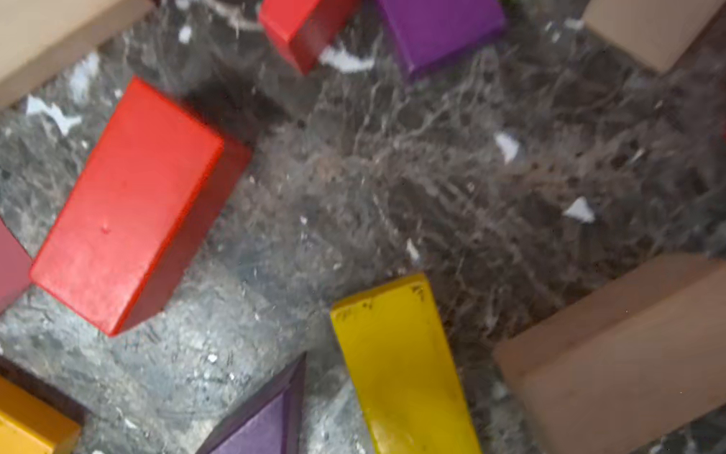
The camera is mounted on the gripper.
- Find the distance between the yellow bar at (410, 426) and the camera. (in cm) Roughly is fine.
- 14 cm.
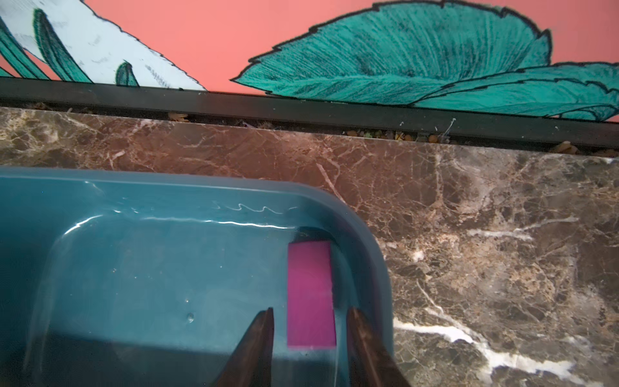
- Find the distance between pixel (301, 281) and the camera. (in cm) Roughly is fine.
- 15 cm.
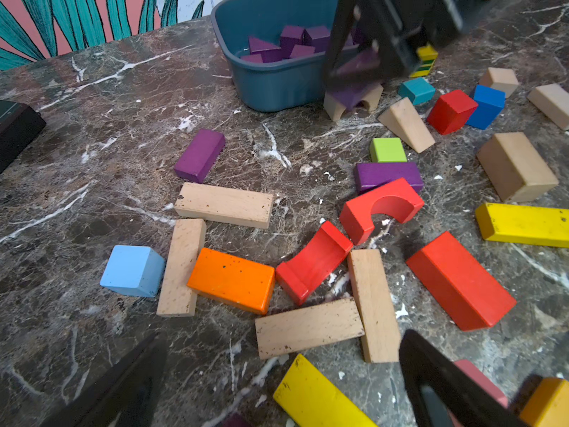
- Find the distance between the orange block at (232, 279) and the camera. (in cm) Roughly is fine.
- 17 cm.
